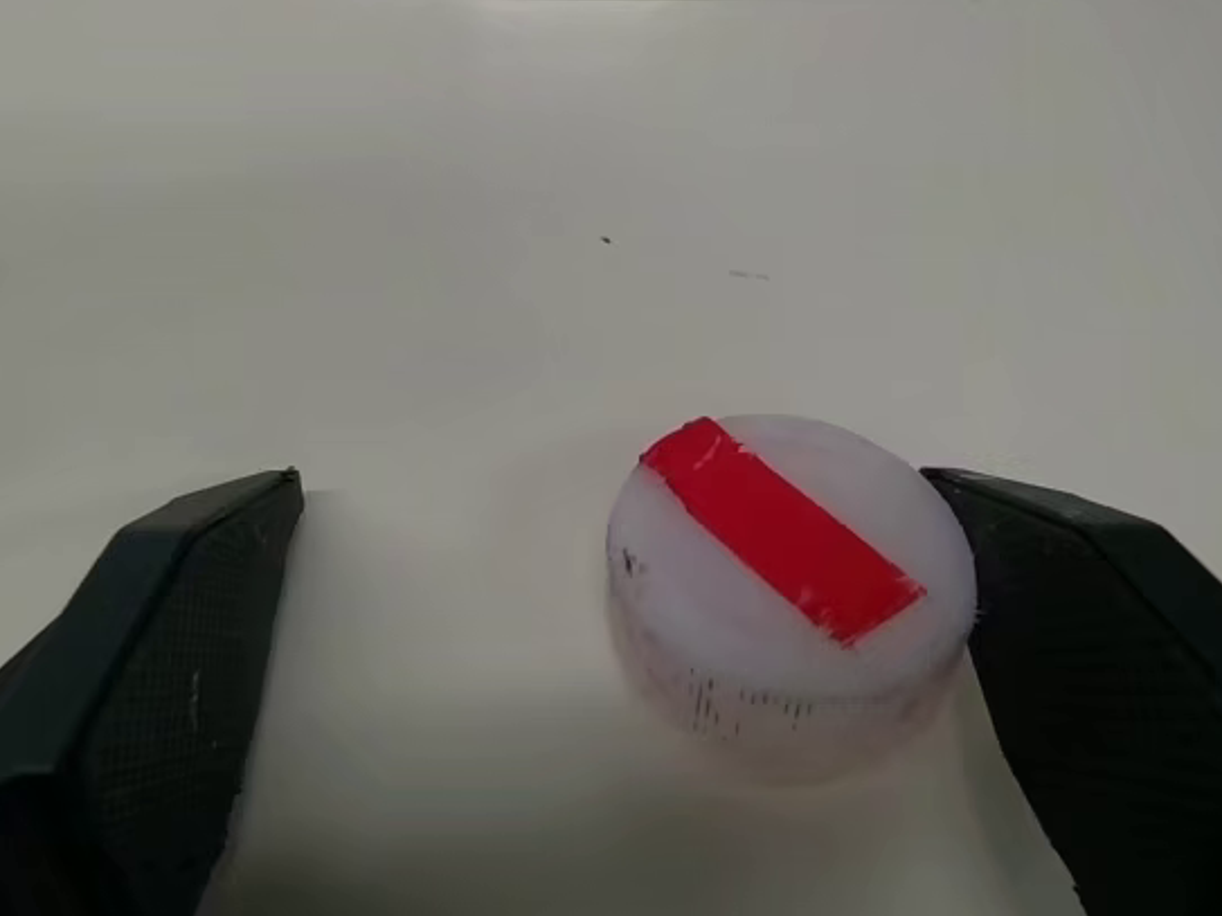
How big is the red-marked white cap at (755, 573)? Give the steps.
Actual size ≈ 3.3 cm
Endpoints: (620, 497), (948, 682)
Apparent size = √((948 − 620)² + (682 − 497)²) = 377 px
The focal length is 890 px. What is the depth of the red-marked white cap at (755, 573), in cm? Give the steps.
Distance from the camera = focal length × actual size ÷ apparent size = 890 × 3.3 ÷ 377 = 7.8 cm
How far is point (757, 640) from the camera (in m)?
0.083
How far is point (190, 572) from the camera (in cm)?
7.2
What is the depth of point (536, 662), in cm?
9.5
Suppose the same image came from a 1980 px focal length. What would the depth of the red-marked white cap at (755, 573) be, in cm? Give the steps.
Distance from the camera = focal length × actual size ÷ apparent size = 1980 × 3.3 ÷ 377 = 17.3 cm
